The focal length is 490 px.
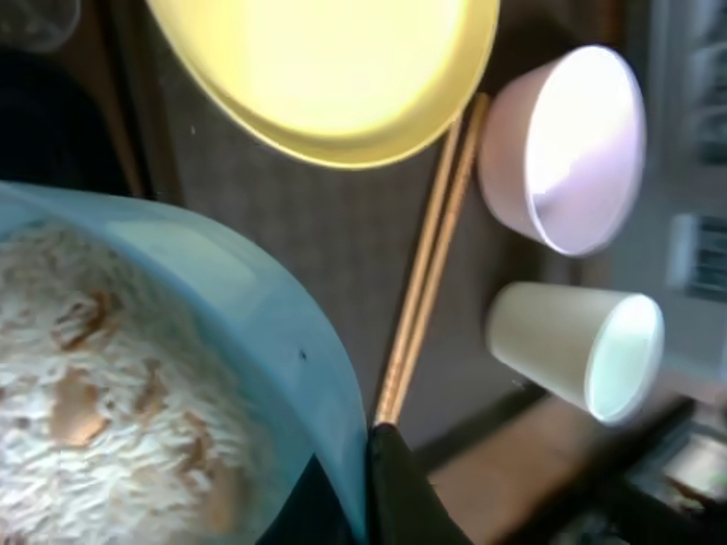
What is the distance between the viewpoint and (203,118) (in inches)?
8.11

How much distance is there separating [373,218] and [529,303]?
0.12 metres

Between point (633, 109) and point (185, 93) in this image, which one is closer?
point (185, 93)

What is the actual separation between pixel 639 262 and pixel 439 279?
190 millimetres

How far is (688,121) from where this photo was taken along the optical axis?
33.8 cm

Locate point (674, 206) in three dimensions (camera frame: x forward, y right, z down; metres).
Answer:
(0.359, 0.226, -0.048)

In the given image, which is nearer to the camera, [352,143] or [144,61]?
[144,61]

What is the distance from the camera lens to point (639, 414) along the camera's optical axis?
0.51m

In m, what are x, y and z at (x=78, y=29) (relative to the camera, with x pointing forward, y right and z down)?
(0.173, -0.102, -0.087)

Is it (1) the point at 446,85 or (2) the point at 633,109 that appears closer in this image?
(1) the point at 446,85

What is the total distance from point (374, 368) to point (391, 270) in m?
0.06

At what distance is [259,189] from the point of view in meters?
0.23

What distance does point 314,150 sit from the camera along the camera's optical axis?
0.22 meters

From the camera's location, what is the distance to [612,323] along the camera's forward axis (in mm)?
272

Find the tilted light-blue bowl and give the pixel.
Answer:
[246,317]

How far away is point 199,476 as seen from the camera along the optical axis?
10.9cm

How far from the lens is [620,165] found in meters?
0.32

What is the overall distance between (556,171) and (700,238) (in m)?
0.12
